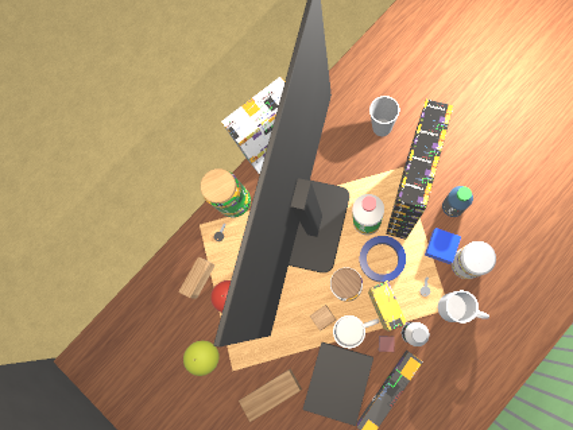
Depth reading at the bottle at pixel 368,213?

about 892 millimetres

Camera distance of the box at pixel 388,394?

about 888 millimetres

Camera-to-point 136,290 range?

about 1092 millimetres

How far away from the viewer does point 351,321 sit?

about 982 millimetres

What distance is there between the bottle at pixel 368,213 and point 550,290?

about 480 millimetres

